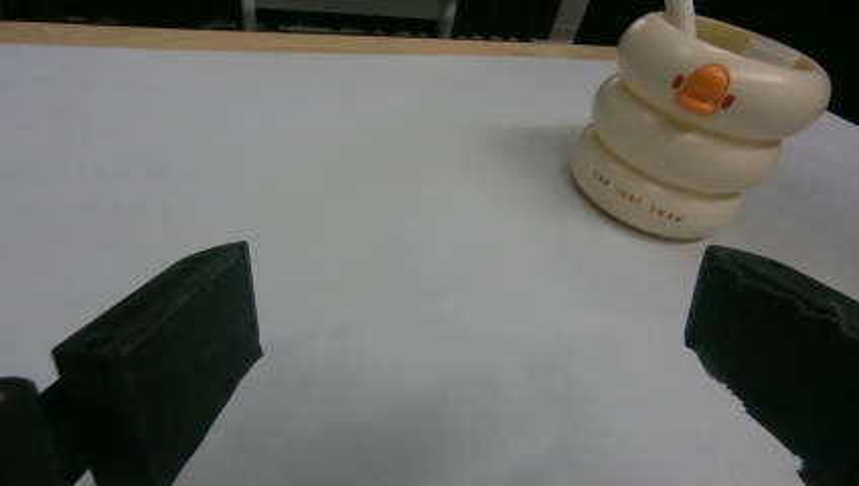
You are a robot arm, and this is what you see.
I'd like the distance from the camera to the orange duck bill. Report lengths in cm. 19
